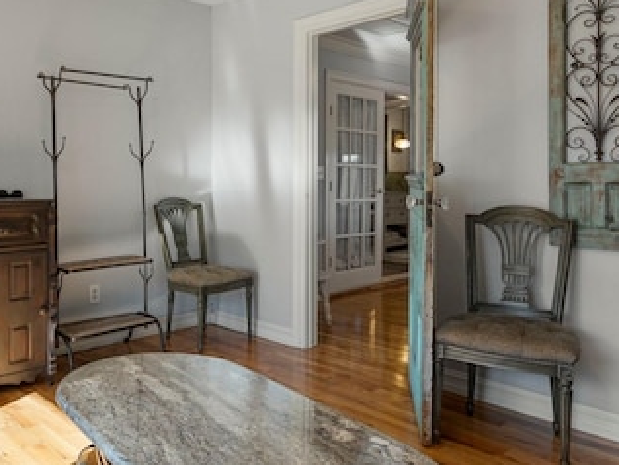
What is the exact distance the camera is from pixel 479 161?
3.11 metres

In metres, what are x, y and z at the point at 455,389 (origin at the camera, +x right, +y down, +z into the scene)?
(0.77, 0.84, 3.37)

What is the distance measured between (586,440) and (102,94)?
3.35 m

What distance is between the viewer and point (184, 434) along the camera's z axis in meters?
1.40

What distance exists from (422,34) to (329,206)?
10.5 ft

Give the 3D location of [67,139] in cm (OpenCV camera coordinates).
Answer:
(-162, -62, 352)

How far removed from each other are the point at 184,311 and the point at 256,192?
1.09 metres

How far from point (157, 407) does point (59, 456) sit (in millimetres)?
1134

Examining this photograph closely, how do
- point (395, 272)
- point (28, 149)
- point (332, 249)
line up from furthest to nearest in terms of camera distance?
point (395, 272) > point (332, 249) > point (28, 149)

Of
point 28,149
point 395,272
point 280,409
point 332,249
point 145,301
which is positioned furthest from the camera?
point 395,272

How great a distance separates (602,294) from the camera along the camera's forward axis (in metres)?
2.85

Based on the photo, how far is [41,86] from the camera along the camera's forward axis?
334 cm

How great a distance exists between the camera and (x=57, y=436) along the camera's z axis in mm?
2517

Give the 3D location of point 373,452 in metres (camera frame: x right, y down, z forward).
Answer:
(0.13, 0.49, 1.39)

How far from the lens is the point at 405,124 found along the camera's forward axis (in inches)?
349

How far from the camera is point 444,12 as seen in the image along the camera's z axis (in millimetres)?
3128

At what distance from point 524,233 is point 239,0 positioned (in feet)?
8.62

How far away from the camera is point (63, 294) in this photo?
360 centimetres

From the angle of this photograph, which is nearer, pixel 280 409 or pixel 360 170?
pixel 280 409

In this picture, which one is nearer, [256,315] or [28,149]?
[28,149]

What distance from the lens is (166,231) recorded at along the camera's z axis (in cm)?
415

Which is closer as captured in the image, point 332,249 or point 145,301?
point 145,301

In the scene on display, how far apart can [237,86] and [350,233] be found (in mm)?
2284
